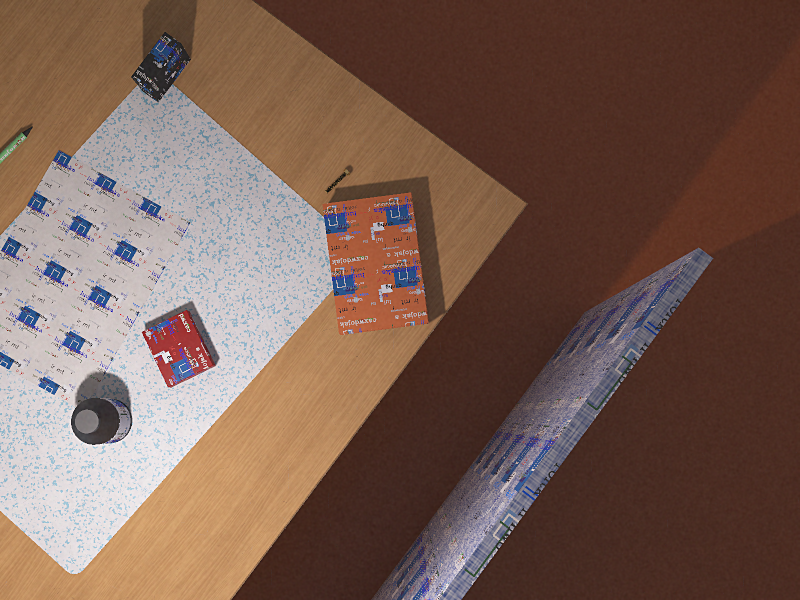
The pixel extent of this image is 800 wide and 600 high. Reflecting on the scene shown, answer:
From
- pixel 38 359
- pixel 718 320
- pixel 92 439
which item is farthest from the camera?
pixel 718 320

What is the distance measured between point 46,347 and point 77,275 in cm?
10.7

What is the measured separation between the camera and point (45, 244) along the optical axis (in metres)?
2.006

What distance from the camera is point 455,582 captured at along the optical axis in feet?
5.232

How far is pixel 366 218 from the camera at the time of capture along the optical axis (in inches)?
77.80

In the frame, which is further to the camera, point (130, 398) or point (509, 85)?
point (509, 85)

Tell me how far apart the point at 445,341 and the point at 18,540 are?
935mm

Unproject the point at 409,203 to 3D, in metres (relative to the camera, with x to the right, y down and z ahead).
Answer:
(0.013, -0.131, 1.978)

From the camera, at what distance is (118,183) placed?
2.012m

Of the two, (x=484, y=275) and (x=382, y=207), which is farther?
(x=484, y=275)

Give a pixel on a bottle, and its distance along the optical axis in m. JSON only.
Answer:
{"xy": [101, 421], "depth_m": 1.858}

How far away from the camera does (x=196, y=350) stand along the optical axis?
196.5cm

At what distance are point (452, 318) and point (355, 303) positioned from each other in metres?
0.700

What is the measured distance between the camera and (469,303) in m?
2.651

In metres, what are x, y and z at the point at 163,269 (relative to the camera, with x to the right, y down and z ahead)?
(-0.326, -0.042, 2.003)

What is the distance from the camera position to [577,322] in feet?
8.644

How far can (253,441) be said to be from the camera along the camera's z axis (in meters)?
1.985

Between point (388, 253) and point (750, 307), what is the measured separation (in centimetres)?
94.4
